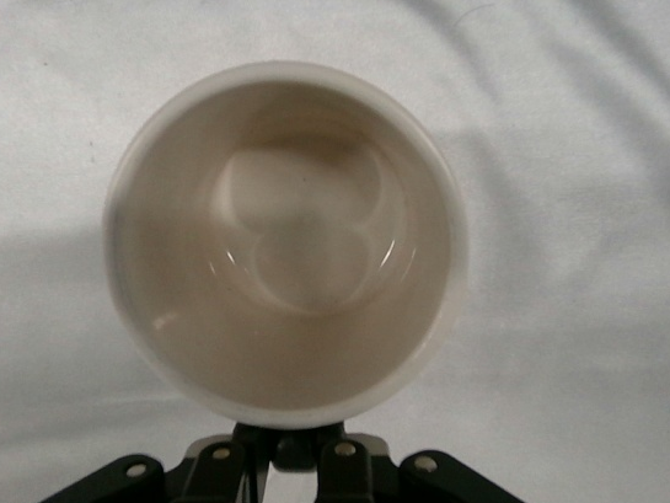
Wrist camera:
If you stretched a string from the white mug at (287, 242) straight to the cloth at (594, 126), how long would it be, in cm? No need to be exact.
approx 16 centimeters
Could you work out the distance between pixel (112, 3) and pixel (287, 172), in cm? No need to be exact.
They're about 14 centimeters apart.
Which is nearer to the camera, would you say: the cloth at (594, 126) or the white mug at (287, 242)?
the white mug
distance from pixel (91, 434) to pixel (98, 186), in cm? No need to be exact.
Somewhere around 14 centimeters.
Report the depth value at pixel (98, 186). Answer in cm. No need to be exact.
The depth is 25 centimeters.
